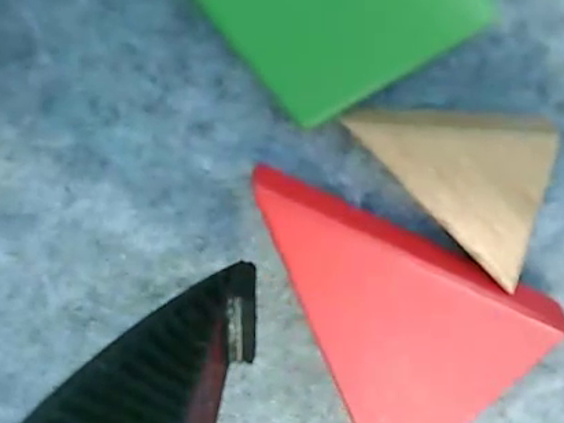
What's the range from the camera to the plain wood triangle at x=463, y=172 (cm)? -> 10.2 cm.
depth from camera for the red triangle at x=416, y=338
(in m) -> 0.124 m.
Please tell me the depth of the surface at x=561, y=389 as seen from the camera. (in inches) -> 5.6 in.
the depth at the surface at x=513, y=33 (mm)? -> 96 mm.
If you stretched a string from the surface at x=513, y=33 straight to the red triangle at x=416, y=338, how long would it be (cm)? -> 6.1 cm.
